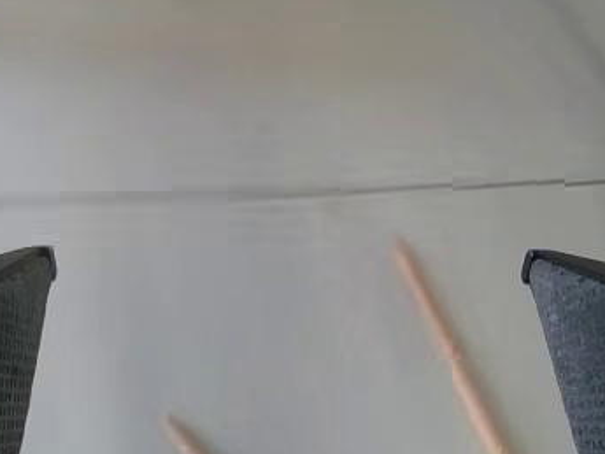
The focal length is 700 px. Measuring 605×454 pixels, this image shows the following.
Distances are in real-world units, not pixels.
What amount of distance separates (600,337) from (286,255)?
19.0cm

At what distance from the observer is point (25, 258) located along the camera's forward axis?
0.09 metres

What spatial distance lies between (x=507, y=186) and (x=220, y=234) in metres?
0.13

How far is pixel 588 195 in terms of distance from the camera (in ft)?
1.04

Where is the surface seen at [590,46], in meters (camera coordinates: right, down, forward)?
(0.147, -0.093, 0.372)

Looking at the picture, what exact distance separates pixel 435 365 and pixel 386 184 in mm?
81

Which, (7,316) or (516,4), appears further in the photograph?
(516,4)

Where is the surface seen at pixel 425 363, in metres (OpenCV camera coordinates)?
(0.044, 0.050, 0.257)

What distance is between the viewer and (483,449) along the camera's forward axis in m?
0.24

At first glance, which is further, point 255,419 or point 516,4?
point 516,4

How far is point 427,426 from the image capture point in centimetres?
24.4

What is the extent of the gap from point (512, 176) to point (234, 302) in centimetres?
14.0

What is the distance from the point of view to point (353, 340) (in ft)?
0.84

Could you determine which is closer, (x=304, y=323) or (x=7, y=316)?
(x=7, y=316)

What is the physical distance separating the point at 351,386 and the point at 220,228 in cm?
7.9

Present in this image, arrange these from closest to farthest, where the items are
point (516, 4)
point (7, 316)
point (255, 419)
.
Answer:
point (7, 316), point (255, 419), point (516, 4)

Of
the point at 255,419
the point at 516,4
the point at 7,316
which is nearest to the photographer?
the point at 7,316

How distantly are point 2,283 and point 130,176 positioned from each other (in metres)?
0.20

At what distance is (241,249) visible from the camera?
0.27 m

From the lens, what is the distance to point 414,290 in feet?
0.90

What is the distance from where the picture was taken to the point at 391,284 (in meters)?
0.27

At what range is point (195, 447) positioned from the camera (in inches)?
8.82

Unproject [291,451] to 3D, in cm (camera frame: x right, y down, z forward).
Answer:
(-0.4, 7.4, 23.0)
